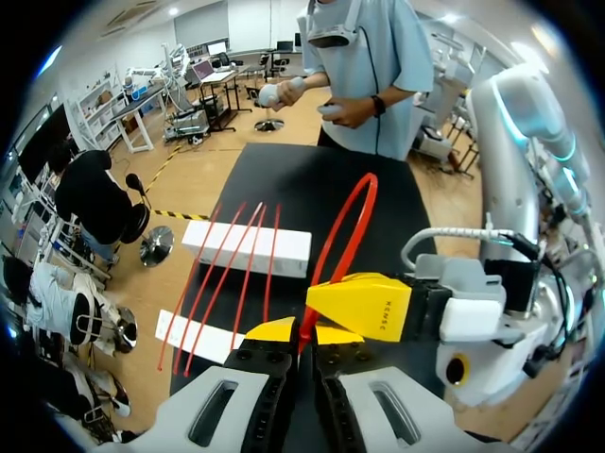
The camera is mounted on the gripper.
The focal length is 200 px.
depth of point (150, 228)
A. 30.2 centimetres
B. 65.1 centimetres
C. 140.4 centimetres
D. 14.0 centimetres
C
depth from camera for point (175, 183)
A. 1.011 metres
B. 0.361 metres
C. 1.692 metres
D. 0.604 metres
C
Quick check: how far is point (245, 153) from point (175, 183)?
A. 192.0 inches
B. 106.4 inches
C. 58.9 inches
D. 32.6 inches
C
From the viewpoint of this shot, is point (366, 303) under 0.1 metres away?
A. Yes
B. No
A
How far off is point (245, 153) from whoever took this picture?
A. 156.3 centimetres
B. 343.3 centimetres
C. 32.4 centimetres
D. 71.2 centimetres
D
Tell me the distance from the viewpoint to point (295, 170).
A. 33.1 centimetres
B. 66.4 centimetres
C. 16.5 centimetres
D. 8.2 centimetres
B
